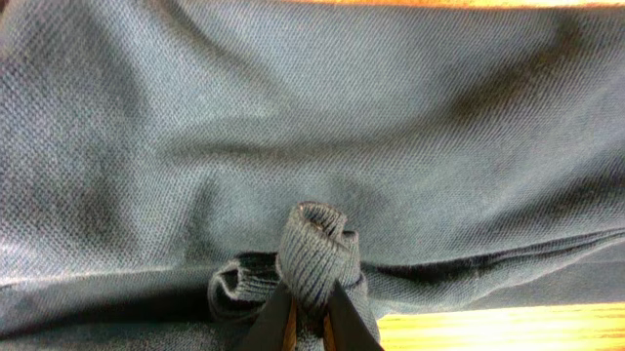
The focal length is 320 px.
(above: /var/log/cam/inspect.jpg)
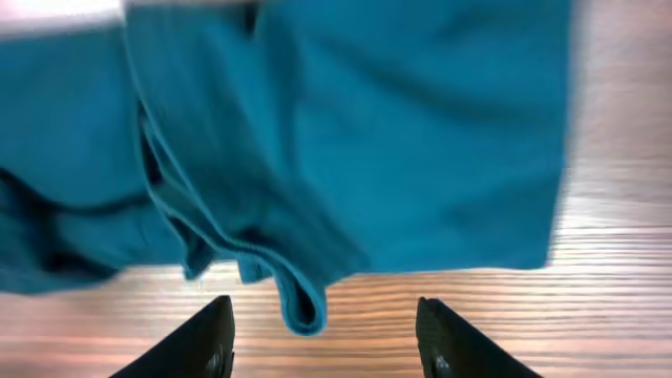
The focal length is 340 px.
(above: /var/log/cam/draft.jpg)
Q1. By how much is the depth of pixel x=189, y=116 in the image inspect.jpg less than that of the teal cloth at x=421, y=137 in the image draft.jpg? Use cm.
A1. 6.1 cm.

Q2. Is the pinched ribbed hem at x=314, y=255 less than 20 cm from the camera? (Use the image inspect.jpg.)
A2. Yep.

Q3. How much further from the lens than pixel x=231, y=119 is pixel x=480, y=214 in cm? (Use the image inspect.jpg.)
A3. 2.1 cm.

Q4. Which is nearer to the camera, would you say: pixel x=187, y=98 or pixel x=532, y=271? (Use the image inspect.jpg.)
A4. Pixel x=187, y=98.

